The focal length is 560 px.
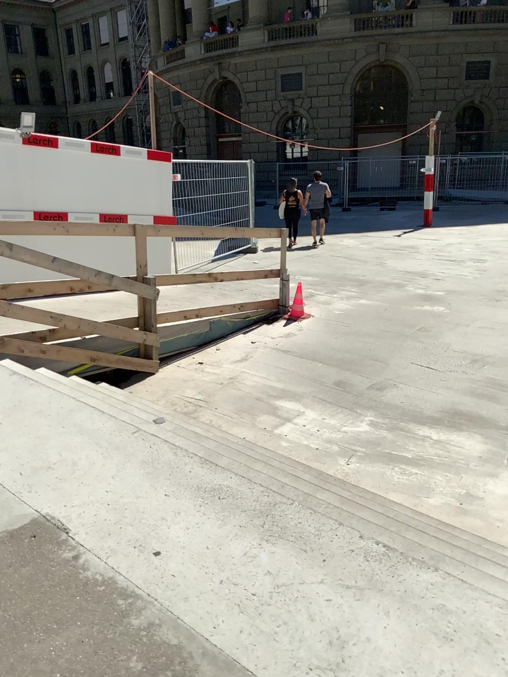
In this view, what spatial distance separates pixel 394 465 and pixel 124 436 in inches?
84.4

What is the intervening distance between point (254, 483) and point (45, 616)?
95 centimetres

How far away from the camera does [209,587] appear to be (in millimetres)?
1851

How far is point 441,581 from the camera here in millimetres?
1830

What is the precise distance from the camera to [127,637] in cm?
167

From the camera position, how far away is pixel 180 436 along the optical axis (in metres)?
2.93

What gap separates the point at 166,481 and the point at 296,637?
0.97m

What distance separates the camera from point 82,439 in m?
2.84

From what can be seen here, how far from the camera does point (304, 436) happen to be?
4730mm

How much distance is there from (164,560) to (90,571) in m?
0.25

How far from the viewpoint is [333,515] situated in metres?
2.57

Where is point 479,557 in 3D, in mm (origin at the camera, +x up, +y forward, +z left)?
(-855, 2172, -863)

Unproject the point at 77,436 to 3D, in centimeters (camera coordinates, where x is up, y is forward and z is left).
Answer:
(-51, 288, 91)

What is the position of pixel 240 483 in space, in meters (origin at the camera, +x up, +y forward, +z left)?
(-0.63, 2.40, 0.06)

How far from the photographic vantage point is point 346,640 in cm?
163

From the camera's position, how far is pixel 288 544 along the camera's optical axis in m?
2.02

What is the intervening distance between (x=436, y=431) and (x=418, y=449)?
0.35 metres
